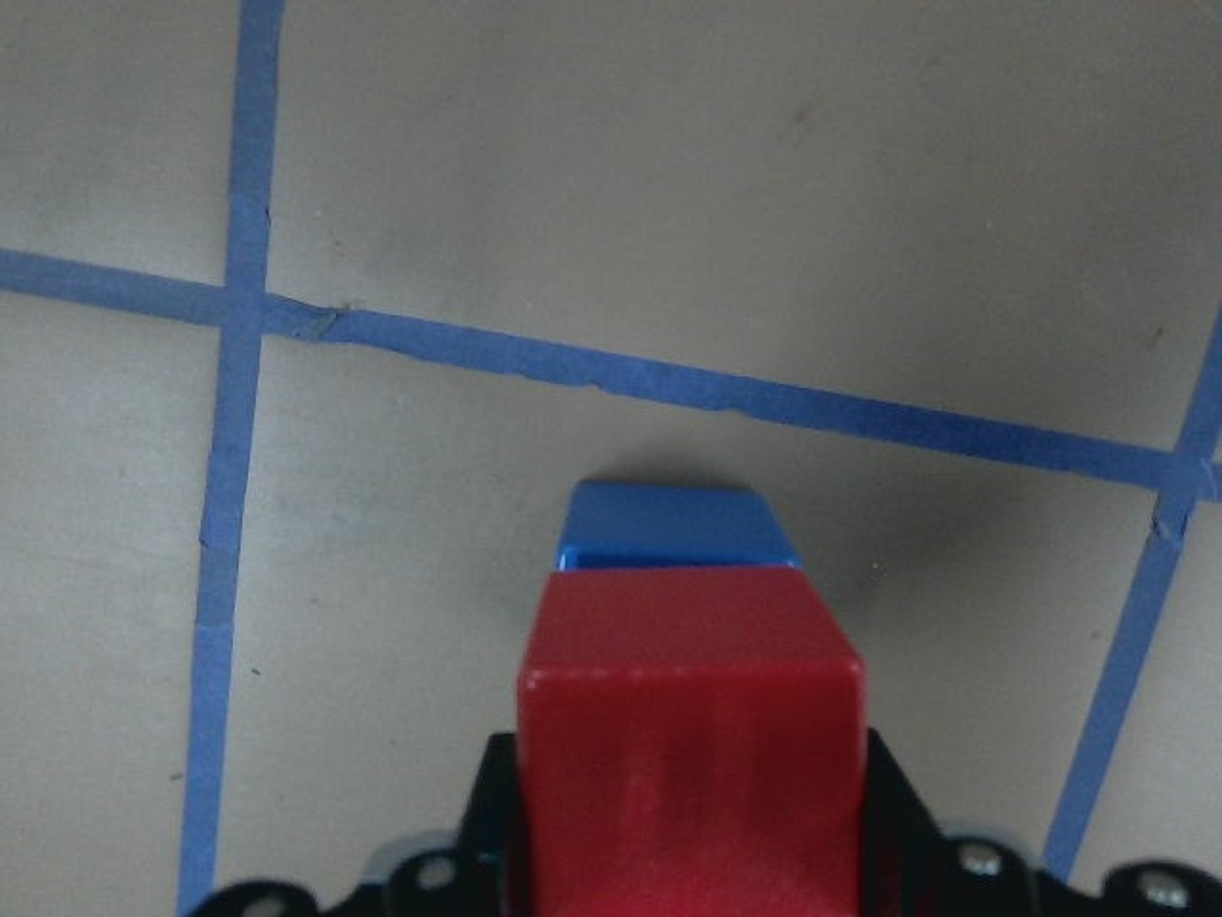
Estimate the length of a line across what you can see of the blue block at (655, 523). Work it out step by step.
Physical size ≈ 4.8 cm
Edge pixels: (563, 525), (775, 522)
Size in the image = √((775 - 563)² + (525 - 522)²) = 212 px
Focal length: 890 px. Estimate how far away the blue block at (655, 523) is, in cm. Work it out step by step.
Distance from the camera = focal length × physical size / size in the image = 890 × 4.8 / 212 = 20.2 cm
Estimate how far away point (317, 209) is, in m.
0.21
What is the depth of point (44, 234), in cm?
21.1
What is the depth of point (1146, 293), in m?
0.21
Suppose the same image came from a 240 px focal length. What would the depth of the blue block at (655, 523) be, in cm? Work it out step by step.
Distance from the camera = focal length × physical size / size in the image = 240 × 4.8 / 212 = 5.4 cm
